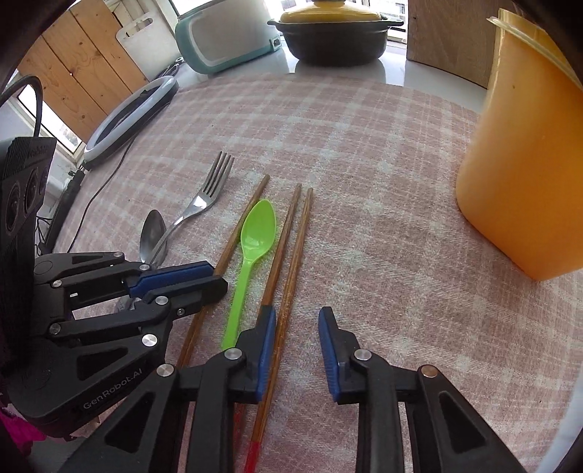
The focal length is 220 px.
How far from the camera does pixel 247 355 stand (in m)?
0.081

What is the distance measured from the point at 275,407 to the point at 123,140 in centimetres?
42.7

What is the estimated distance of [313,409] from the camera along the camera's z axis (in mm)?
108

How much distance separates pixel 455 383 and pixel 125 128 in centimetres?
50.1

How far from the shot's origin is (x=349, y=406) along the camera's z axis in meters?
0.105

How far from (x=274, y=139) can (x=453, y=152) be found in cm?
16.4

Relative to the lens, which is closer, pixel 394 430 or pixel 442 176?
pixel 394 430

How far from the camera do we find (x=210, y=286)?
130 millimetres

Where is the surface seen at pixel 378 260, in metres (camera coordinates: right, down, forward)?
(0.053, 0.004, 0.132)

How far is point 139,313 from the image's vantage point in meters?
0.086

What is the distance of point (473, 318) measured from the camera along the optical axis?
10.4 centimetres

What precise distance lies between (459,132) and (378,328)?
0.202 metres

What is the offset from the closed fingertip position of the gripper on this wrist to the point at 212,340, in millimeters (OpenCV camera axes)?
(-55, 22, 6)

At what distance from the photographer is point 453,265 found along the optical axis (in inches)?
4.69

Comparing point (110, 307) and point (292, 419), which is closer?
point (292, 419)

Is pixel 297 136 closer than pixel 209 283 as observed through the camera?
No

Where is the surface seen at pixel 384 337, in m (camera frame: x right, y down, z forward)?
(0.053, 0.049, 0.116)

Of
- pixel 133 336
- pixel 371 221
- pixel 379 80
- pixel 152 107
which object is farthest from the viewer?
pixel 152 107

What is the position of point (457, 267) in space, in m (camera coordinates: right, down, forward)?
(0.107, 0.010, 0.118)

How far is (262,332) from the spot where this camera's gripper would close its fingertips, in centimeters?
3.7

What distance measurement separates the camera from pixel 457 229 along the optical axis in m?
0.126

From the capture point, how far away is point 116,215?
20.8 centimetres

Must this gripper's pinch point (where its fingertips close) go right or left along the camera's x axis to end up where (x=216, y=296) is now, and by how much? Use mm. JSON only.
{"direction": "left", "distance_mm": 51}

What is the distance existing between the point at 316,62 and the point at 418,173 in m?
0.240

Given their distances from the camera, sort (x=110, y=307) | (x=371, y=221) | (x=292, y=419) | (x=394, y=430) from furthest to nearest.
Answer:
(x=110, y=307) > (x=371, y=221) > (x=292, y=419) > (x=394, y=430)

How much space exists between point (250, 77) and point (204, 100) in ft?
0.250

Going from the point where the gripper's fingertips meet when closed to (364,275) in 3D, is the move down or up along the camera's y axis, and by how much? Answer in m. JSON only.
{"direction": "up", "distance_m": 0.023}
